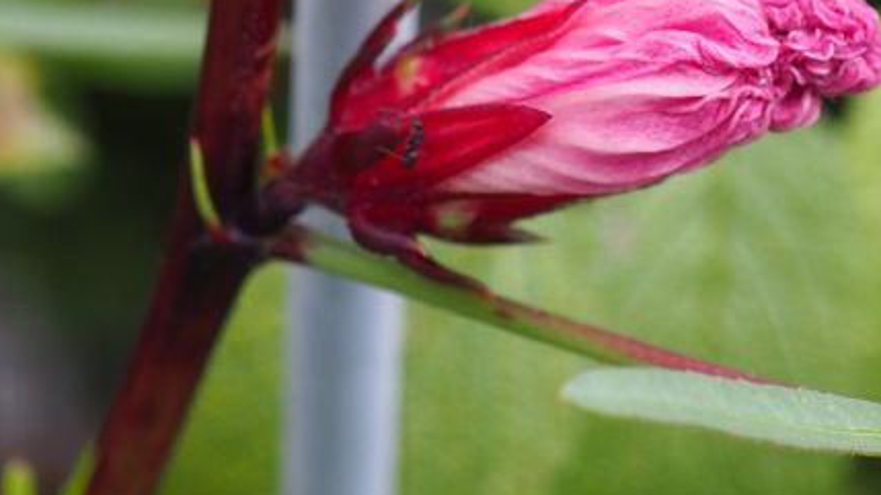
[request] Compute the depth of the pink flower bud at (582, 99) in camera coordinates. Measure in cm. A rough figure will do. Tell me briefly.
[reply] The estimated depth of the pink flower bud at (582, 99) from the camera is 30 cm.
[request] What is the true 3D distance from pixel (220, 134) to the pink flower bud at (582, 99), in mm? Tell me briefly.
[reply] Taking depth into account, pixel (220, 134) and the pink flower bud at (582, 99) are 35 mm apart.
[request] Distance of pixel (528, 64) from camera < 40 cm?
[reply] Yes
